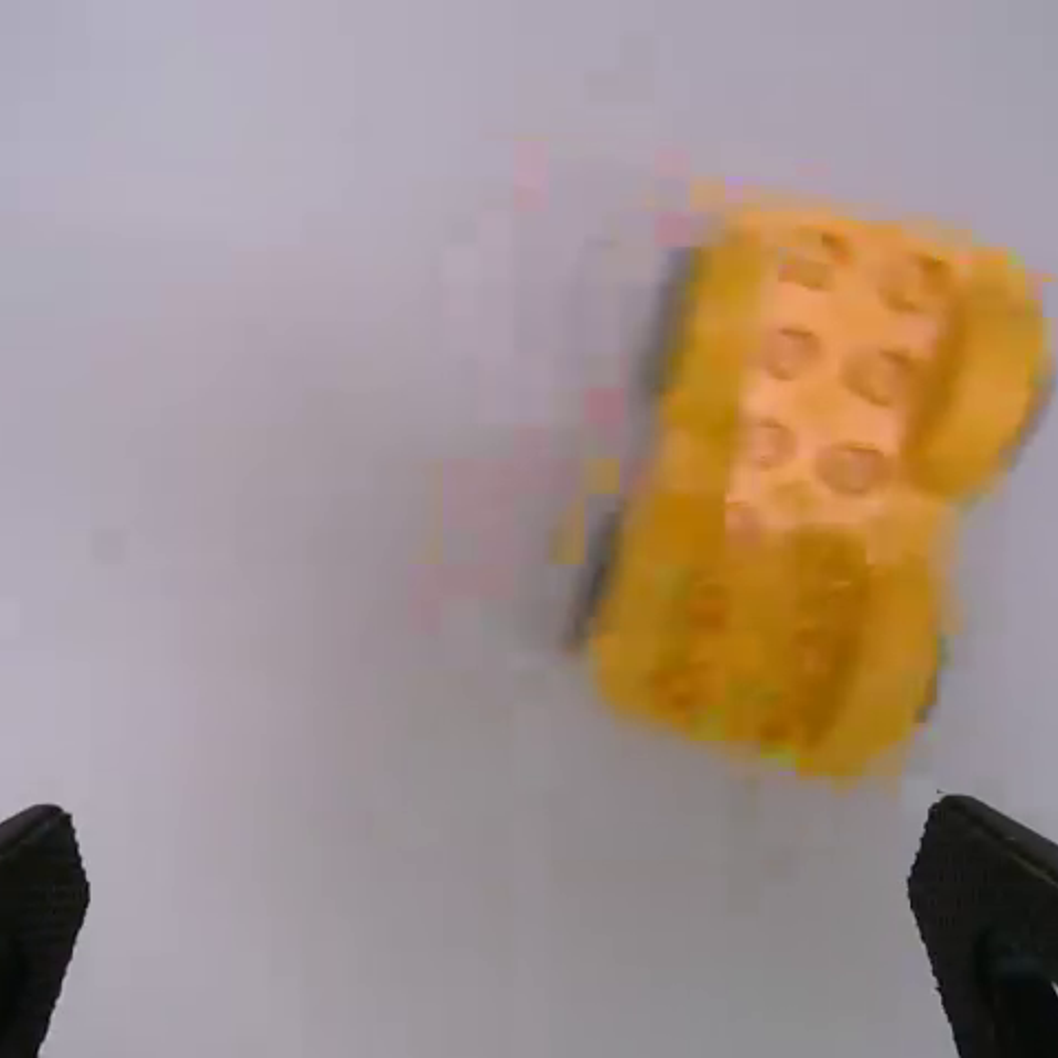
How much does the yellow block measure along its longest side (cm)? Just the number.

8.2

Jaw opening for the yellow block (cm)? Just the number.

4.7

